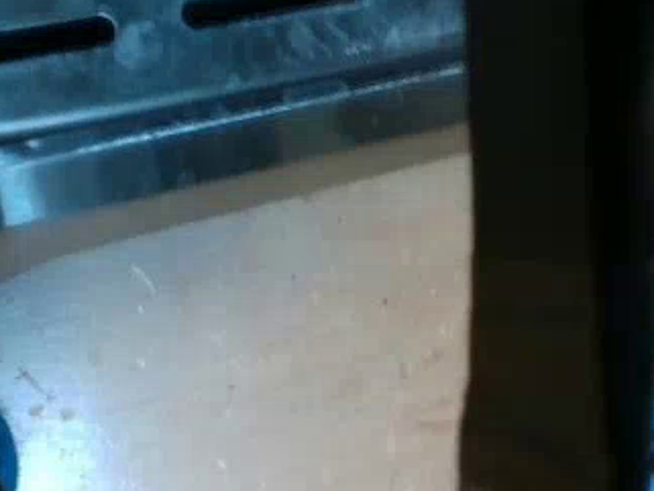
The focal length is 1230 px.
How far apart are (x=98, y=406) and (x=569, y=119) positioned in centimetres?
19.5

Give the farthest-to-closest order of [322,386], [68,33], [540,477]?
1. [322,386]
2. [68,33]
3. [540,477]

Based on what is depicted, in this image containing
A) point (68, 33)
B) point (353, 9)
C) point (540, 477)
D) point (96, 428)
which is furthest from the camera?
point (96, 428)

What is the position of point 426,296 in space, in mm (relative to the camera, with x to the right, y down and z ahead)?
(25, 13, 311)

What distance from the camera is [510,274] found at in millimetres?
94

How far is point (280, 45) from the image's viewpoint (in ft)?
0.757

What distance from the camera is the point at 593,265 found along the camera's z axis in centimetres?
8.9

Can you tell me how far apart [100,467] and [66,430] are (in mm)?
11

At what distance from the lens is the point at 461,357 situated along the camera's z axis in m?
0.316

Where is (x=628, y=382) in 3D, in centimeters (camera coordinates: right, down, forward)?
(2.1, 1.0, 8.7)

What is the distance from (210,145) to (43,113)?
0.102 ft

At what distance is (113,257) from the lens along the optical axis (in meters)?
0.272

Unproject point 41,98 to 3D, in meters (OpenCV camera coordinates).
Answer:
(-0.047, -0.024, 0.209)

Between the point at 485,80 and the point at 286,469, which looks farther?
the point at 286,469

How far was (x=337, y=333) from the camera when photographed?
0.297 m

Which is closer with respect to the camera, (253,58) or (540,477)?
(540,477)

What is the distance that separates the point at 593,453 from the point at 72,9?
0.489ft

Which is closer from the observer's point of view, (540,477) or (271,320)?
(540,477)

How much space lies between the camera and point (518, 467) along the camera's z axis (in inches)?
3.66

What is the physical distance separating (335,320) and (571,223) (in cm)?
20.9

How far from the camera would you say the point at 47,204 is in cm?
21.1

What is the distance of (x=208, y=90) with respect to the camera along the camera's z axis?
0.224 m

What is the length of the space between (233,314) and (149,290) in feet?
0.069
